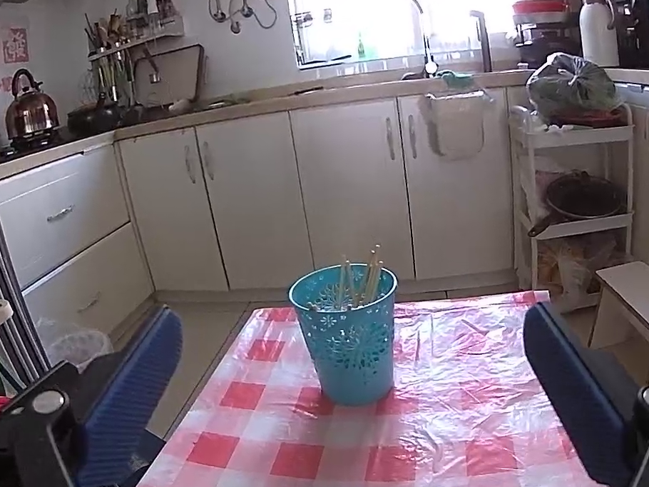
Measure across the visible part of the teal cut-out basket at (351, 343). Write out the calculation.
Actual span ≈ 11.1 cm
Edges: (303, 334), (393, 337)
Span in the image = √((393 − 303)² + (337 − 334)²) = 90 px
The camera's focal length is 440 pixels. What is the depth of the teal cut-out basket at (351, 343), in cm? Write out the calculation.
Distance from the camera = focal length × actual span ÷ span in the image = 440 × 11.1 ÷ 90 = 54.3 cm
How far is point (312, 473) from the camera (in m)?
0.42
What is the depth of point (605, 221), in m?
1.20
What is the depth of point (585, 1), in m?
1.33
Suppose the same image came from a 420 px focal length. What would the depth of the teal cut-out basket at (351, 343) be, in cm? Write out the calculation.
Distance from the camera = focal length × actual span ÷ span in the image = 420 × 11.1 ÷ 90 = 51.8 cm
